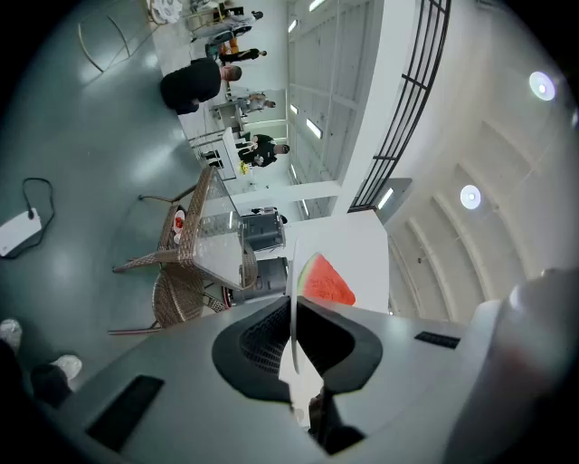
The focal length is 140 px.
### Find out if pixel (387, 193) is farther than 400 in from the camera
No.

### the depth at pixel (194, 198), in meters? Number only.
0.558

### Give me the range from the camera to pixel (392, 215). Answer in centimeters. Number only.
414.4

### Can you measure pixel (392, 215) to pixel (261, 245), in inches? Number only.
179.0

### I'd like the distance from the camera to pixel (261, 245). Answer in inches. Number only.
88.6

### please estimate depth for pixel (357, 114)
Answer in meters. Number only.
1.426

